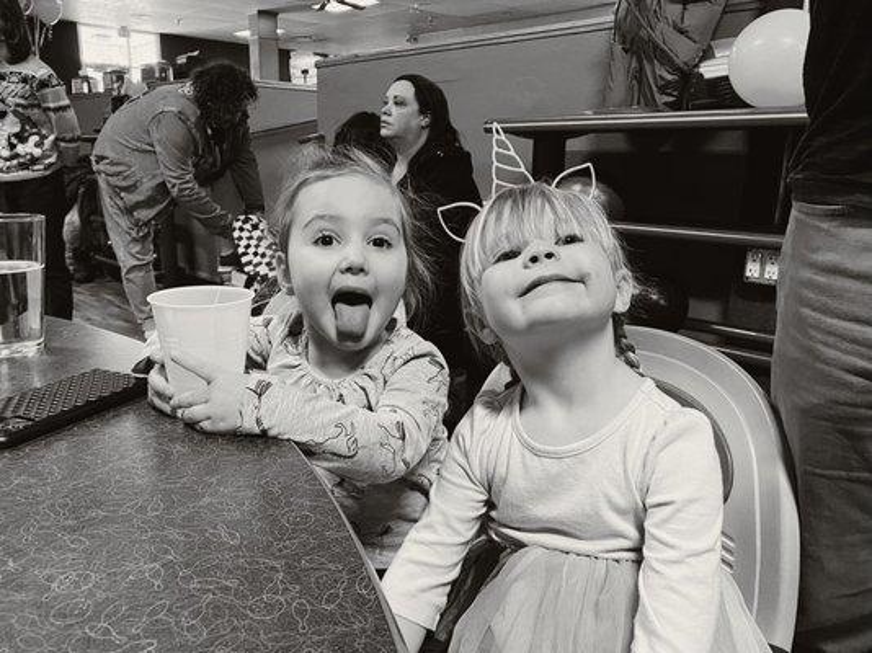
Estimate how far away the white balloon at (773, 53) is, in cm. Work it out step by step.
Edges: (773, 10), (773, 108)
Real size ≈ 30.2 cm
Apparent size = 108 - 10 = 98 px
Focal length ≈ 700 px
Distance from the camera = focal length · real size / apparent size = 700 · 30.2 / 98 = 215.7 cm
